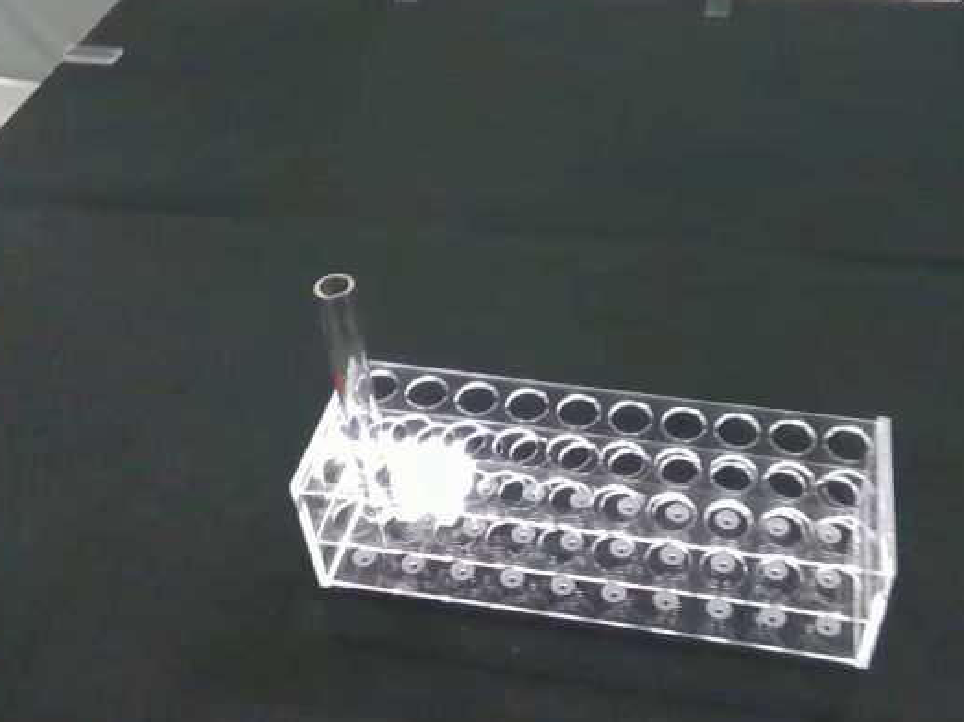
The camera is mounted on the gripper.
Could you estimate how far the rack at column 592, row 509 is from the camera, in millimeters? 515
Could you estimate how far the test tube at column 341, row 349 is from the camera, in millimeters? 468
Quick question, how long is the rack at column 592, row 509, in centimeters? 24.8
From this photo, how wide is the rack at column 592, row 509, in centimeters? 10.4
